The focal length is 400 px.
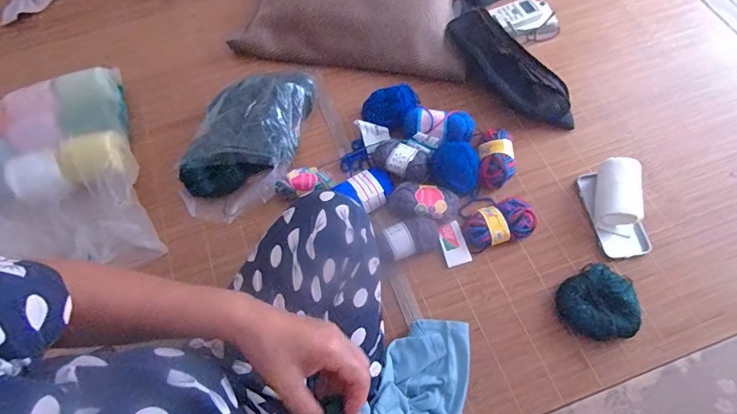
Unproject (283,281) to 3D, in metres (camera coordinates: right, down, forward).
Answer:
(-0.103, 0.091, 0.491)

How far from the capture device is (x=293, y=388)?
0.363 m

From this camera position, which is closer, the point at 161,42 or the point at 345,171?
the point at 345,171

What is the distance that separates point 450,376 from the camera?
566mm

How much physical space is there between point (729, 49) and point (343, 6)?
78.7 cm

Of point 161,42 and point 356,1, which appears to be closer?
point 356,1

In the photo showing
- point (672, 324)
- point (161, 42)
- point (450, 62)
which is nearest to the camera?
point (672, 324)

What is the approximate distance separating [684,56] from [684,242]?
0.421 metres

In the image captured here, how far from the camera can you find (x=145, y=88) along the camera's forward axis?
0.843 metres

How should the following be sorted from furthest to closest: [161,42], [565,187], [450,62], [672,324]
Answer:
[161,42]
[450,62]
[565,187]
[672,324]

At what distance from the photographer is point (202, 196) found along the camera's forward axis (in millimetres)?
693

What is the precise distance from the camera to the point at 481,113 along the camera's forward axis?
0.777 m

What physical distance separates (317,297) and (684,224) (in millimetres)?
604

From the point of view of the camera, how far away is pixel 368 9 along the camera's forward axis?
78.5 centimetres

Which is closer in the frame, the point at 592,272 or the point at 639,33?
the point at 592,272

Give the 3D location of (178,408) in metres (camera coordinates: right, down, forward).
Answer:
(-0.143, 0.151, 0.303)

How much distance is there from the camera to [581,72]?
0.799 meters

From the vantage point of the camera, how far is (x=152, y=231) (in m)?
0.672

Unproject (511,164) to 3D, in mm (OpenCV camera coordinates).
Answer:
(238, -71, 673)

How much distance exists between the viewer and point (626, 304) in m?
0.574

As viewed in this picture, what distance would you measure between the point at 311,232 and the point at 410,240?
0.174 m

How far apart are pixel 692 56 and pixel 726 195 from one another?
318 millimetres

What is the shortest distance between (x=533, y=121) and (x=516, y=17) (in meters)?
0.257
